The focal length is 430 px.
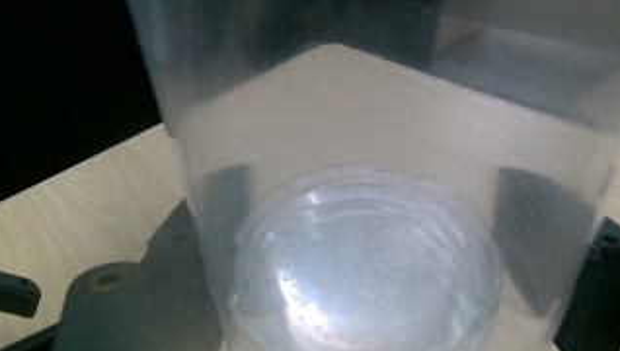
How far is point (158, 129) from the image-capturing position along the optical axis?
1.576ft

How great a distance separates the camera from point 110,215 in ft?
1.25

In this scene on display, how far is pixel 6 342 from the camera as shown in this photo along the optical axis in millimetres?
296

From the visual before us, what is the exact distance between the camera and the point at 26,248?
36.4 centimetres

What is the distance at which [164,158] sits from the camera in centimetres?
43.3

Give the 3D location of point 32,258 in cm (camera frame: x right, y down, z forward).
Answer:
(-22.4, 6.7, 35.4)

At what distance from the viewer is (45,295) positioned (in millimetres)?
322

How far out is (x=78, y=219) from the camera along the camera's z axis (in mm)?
382

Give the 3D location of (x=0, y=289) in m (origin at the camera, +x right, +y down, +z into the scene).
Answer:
(-0.163, 0.060, 0.234)

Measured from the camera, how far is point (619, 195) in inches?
12.26

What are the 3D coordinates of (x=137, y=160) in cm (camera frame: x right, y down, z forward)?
(-17.4, -1.5, 43.9)

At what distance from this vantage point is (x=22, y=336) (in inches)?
11.75
